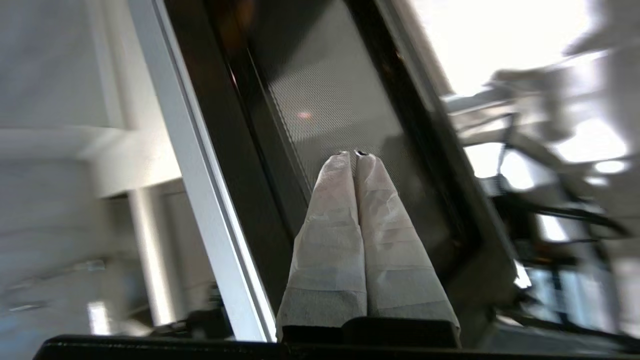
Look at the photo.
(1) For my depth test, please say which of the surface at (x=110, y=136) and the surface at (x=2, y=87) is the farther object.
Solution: The surface at (x=110, y=136).
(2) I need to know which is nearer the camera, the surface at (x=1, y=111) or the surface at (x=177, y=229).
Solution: The surface at (x=1, y=111).
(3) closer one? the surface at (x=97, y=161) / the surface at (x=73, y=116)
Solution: The surface at (x=73, y=116).
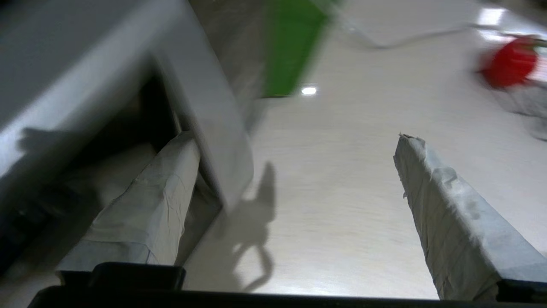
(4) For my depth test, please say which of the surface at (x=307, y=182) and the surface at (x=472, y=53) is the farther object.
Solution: The surface at (x=472, y=53).
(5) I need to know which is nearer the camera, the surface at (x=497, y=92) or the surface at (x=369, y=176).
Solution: The surface at (x=369, y=176).
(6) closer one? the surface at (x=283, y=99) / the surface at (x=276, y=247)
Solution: The surface at (x=276, y=247).
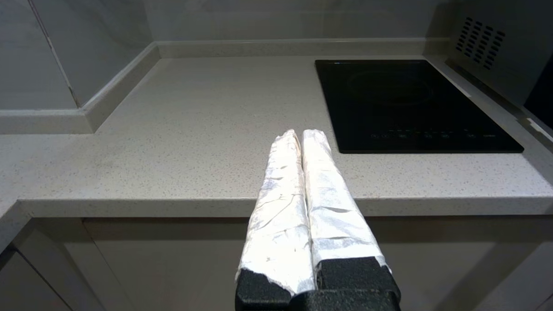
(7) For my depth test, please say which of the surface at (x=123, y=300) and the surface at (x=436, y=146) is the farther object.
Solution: The surface at (x=123, y=300).
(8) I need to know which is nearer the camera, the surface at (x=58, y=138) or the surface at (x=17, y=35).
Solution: The surface at (x=17, y=35).
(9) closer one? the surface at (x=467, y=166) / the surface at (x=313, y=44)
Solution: The surface at (x=467, y=166).
